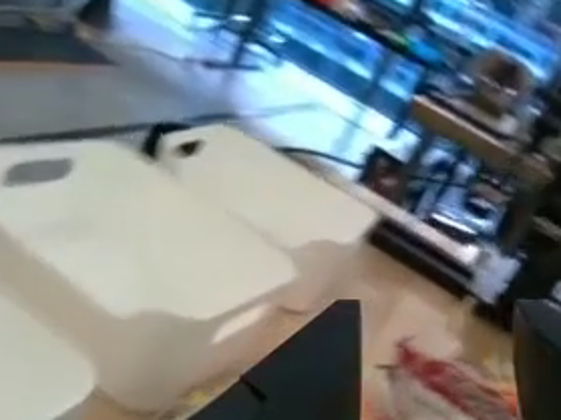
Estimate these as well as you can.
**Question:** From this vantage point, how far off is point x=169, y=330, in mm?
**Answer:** 378 mm

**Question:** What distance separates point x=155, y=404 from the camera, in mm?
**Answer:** 417 mm

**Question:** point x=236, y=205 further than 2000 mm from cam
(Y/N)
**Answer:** N

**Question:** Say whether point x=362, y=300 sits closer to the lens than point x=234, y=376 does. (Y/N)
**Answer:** N

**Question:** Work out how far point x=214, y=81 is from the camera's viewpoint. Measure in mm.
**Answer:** 4026 mm

